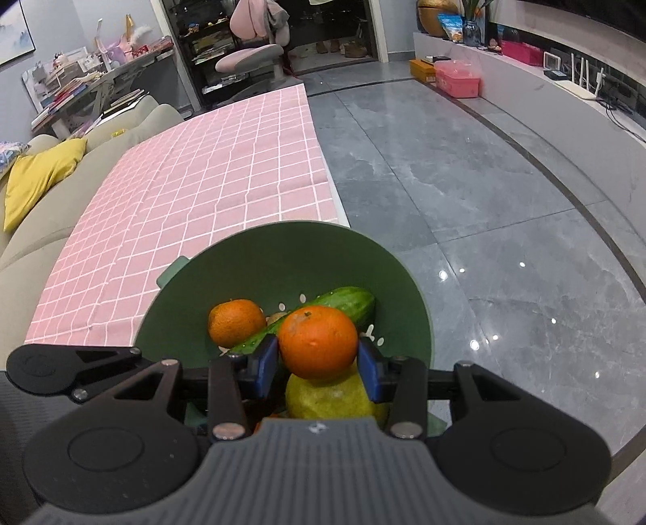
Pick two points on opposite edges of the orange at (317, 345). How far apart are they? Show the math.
Physical span ≈ 3.3 cm
Edge pixels: (317, 305), (317, 379)
Span in the image = 379 − 305 = 74 px
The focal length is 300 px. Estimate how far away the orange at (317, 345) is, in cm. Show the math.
Distance = focal length × physical span / span in the image = 300 × 3.3 / 74 = 13.4 cm
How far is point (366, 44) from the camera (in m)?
2.529
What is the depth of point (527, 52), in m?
1.003
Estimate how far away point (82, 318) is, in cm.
33.1
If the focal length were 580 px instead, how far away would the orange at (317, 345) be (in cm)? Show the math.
Distance = focal length × physical span / span in the image = 580 × 3.3 / 74 = 25.9 cm
